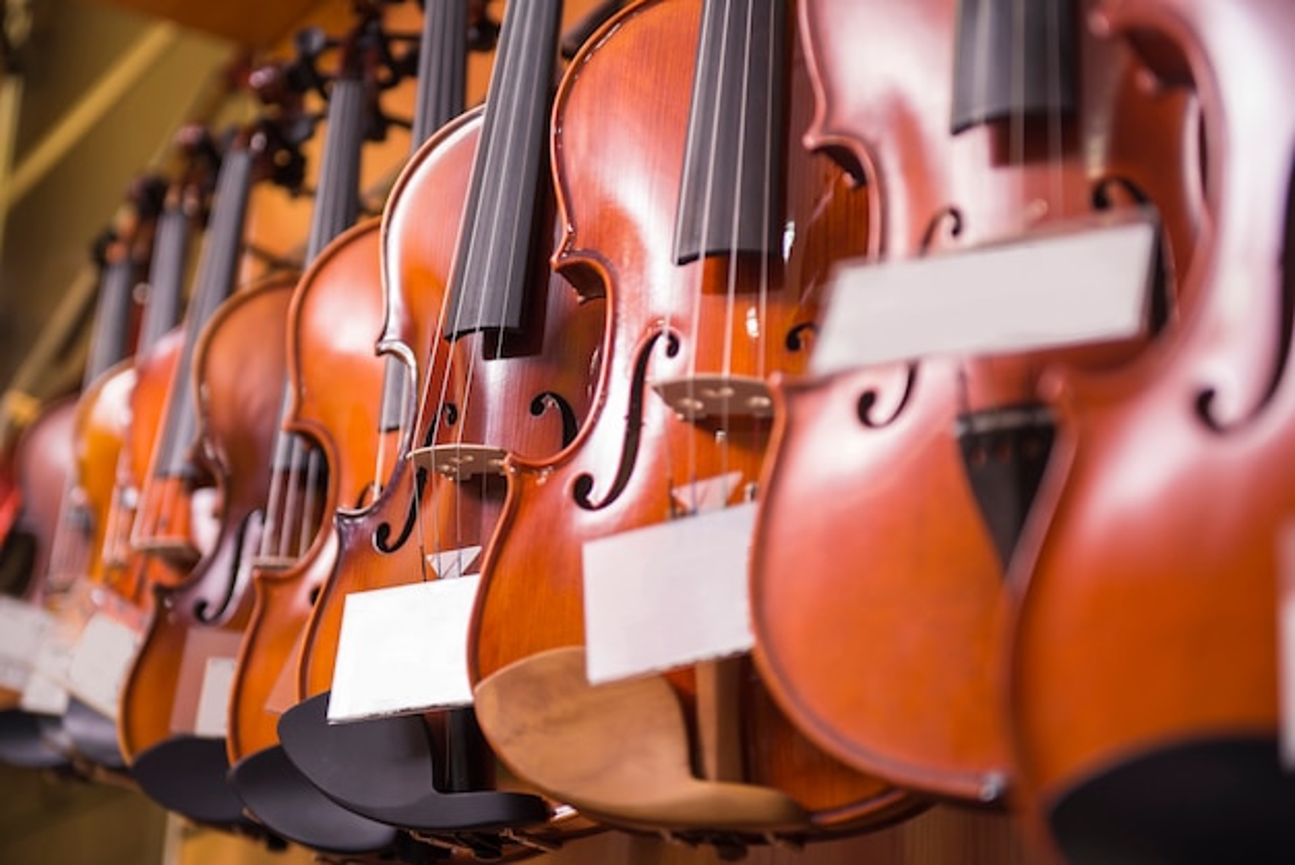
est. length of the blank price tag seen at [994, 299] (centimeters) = 9
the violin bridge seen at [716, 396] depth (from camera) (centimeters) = 77
